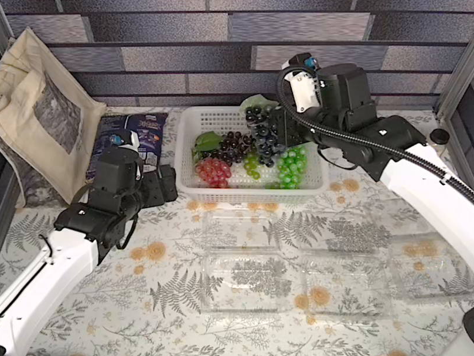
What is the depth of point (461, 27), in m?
1.08
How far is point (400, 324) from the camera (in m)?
0.86
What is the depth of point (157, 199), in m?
0.76
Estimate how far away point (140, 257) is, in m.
0.95
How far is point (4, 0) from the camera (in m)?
1.00
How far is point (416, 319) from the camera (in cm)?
86.4
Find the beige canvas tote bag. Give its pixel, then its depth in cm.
(42, 123), 96.0 cm
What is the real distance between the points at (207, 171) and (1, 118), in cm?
45.8
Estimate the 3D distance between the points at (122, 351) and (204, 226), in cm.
30.9
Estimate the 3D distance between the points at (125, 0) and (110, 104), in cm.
34.6
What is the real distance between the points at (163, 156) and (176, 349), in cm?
47.9
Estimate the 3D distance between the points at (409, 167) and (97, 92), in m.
0.94
